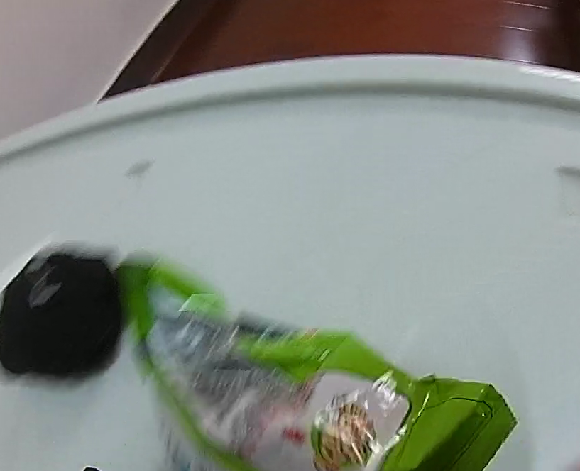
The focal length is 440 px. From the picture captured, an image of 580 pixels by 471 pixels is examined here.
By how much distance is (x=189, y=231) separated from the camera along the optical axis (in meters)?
0.209

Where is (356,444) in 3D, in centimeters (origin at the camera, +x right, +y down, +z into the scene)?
(1.4, 4.3, 8.2)

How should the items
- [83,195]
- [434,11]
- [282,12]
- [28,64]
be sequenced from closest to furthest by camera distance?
[83,195] → [28,64] → [434,11] → [282,12]

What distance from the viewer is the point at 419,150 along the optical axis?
0.191 meters

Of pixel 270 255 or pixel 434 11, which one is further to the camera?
pixel 434 11

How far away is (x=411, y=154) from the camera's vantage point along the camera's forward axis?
0.625 feet

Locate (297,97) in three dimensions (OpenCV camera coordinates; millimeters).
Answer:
(4, -77, 233)

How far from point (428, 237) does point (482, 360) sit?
5.3 cm

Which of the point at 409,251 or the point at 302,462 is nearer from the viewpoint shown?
the point at 302,462

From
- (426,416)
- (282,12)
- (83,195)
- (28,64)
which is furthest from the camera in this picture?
(282,12)

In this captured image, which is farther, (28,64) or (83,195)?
(28,64)

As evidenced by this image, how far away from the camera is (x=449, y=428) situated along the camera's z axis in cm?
8.0

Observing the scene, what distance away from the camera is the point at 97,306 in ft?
0.538

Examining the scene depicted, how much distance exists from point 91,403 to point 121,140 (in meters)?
0.174

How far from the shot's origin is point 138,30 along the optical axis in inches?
38.38

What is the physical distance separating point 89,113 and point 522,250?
0.967ft

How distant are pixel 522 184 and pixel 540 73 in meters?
0.074

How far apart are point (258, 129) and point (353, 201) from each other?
0.246 ft

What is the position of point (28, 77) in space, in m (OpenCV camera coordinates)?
(-0.497, -0.350, 0.719)

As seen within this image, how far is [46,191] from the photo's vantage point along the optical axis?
0.925ft

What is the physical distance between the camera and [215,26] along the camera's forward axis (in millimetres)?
1151

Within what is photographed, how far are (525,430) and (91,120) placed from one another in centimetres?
31.9

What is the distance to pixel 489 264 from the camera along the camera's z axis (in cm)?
15.3
